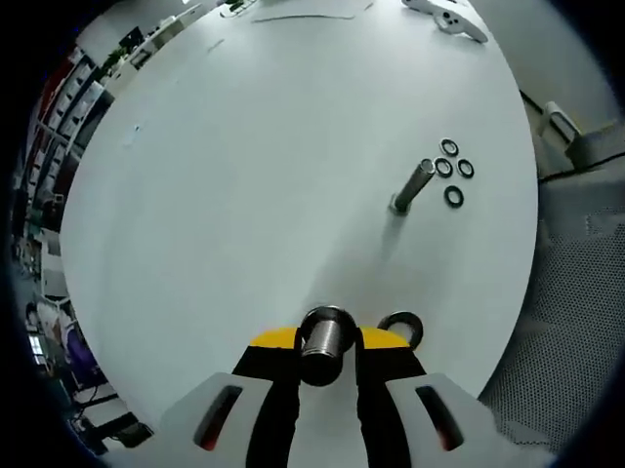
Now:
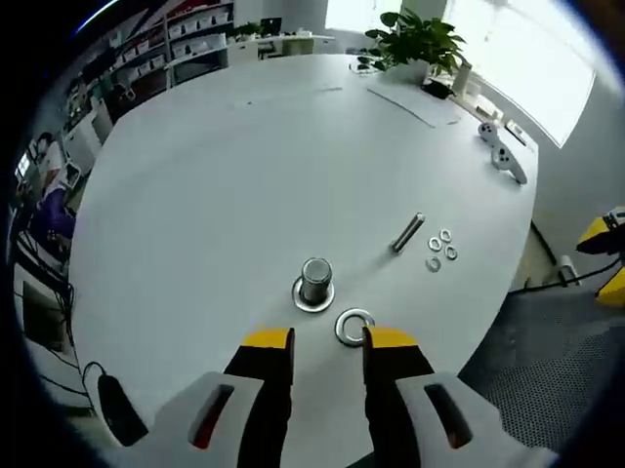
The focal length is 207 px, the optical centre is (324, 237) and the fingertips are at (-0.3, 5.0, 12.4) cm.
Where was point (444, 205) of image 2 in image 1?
[424, 104]
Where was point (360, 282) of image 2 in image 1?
[378, 273]
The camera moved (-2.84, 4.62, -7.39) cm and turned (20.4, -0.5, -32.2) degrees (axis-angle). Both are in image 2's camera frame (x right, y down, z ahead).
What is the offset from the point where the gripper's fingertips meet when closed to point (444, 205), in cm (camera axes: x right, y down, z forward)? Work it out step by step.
Match in image 1: (424, 104)
Lens distortion: too large to triangulate
Depth by eye ≈ 26.1 cm
Right of the camera ≈ 17.5 cm
Down from the camera ≈ -4.7 cm
From the fingertips = (right, down, depth) - fingertips = (17.5, -4.7, 26.1) - (-0.3, 5.0, 12.4) = (17.8, -9.7, 13.7) cm
Between the fingers? no
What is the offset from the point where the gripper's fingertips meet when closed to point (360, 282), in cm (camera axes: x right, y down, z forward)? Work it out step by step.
Match in image 1: (378, 273)
Lens distortion: small
Without the rotation = (378, 273) rotated by (-20.4, 0.5, 32.2) degrees = (334, 384)
Parallax in y = 384 - 282 = 102 px
Pixels from centre = 384 - 237 = 147 px
Depth = (focal length · move down - pixels from centre · move ahead) / parallax = (207 · 4.62 - 147 · (-7.39)) / 102 = (956.34 - (-1086.33)) / 102 = 2042.67 / 102 = 20.0 cm
Right of the camera ≈ 3.6 cm
Down from the camera ≈ 4.5 cm
From the fingertips = (right, down, depth) - fingertips = (3.6, 4.5, 20.0) - (-0.3, 5.0, 12.4) = (3.9, -0.5, 7.6) cm
Between the fingers? no
